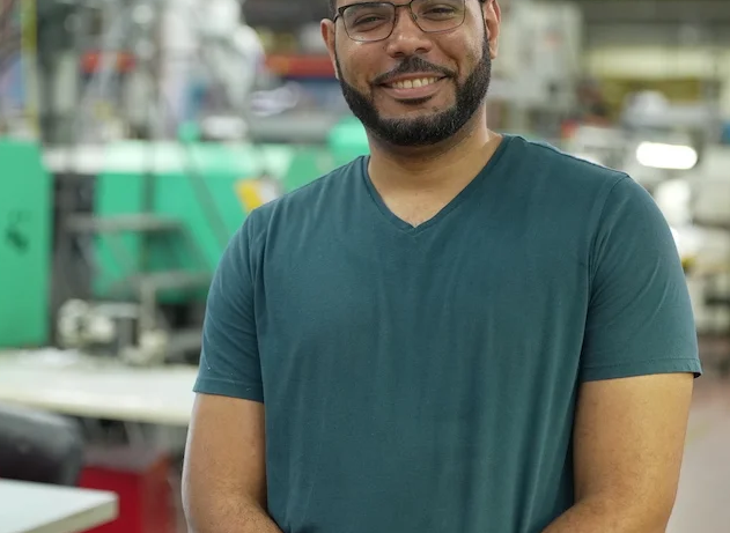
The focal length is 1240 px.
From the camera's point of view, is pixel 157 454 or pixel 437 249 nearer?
pixel 437 249

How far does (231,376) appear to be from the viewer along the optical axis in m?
1.52

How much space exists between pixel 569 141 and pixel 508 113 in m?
0.58

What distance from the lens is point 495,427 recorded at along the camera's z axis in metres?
1.37

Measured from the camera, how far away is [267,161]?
18.6 feet

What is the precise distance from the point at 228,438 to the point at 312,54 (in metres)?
11.2

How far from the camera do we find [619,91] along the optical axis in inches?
610

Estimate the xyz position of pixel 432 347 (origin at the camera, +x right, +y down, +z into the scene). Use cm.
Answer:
(7, 9, 139)

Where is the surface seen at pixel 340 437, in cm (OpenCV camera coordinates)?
(-3, 20, 143)

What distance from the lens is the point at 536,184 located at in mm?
1448

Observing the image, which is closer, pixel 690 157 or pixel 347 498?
pixel 347 498

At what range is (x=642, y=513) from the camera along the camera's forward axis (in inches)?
53.9

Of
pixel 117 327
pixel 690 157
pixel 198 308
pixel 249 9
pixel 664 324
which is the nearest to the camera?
pixel 664 324

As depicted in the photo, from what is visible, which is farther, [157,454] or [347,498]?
[157,454]

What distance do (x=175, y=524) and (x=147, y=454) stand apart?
41 cm

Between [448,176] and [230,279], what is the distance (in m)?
0.30

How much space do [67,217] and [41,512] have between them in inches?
109

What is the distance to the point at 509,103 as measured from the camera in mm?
9130

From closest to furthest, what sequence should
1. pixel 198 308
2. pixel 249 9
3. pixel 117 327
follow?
pixel 117 327
pixel 198 308
pixel 249 9

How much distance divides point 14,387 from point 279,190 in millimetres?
1910

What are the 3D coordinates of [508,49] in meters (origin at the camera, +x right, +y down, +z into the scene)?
(1.04, -1.57, 9.02)

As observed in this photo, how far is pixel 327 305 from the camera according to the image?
1436 mm

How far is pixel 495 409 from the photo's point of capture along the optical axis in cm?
137
